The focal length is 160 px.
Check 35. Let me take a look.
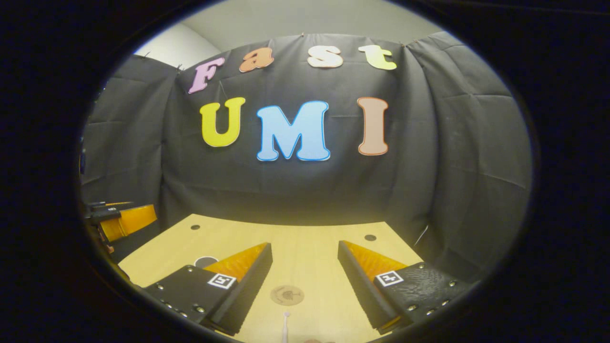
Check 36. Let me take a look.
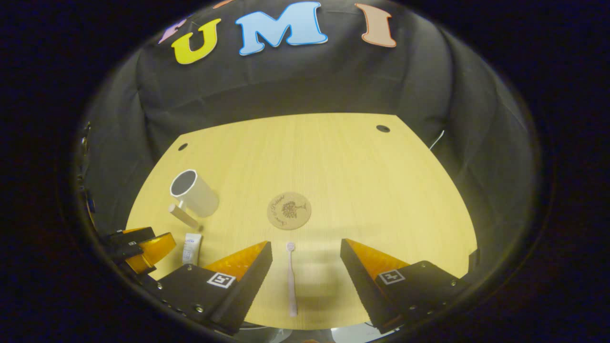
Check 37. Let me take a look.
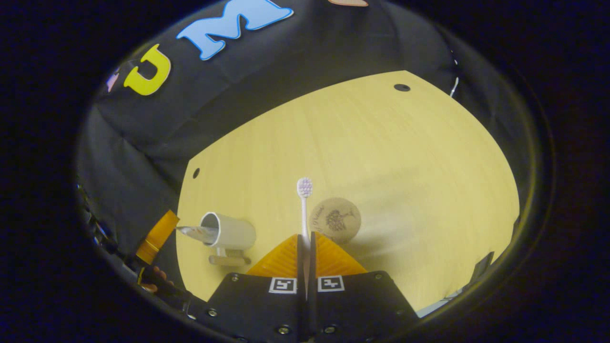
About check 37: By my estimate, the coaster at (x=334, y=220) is 10 inches from the camera.
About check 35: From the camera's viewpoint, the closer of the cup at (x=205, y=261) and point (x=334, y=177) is the cup at (x=205, y=261).
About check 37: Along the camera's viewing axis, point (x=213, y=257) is 8 inches out.
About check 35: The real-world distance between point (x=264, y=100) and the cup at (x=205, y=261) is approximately 32 inches.
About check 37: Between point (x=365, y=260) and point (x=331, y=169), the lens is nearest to point (x=365, y=260).
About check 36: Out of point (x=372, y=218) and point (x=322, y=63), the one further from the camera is point (x=322, y=63).
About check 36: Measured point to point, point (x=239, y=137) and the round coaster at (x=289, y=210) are 17 inches apart.
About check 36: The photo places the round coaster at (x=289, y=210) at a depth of 12 inches.
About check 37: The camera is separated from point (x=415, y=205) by 8 inches.
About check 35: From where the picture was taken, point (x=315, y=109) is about 26 inches away.
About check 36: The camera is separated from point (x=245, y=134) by 23 inches.
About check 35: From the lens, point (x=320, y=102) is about 26 inches away.
